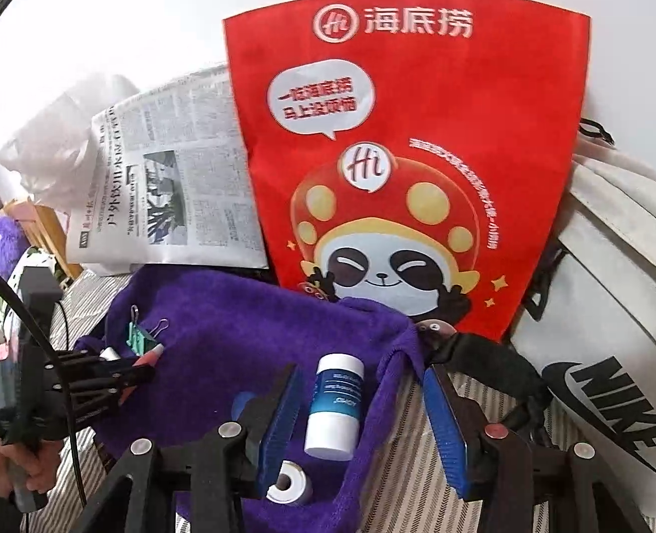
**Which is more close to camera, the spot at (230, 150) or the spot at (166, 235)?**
The spot at (230, 150)

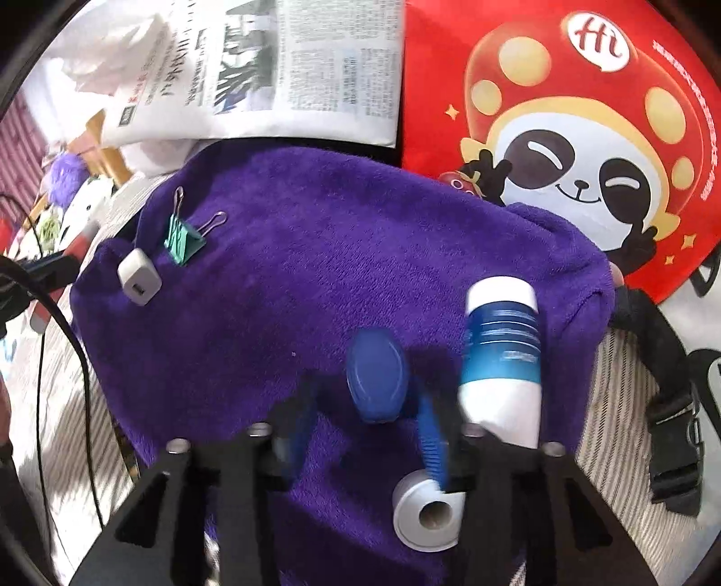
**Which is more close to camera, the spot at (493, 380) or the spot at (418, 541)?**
The spot at (418, 541)

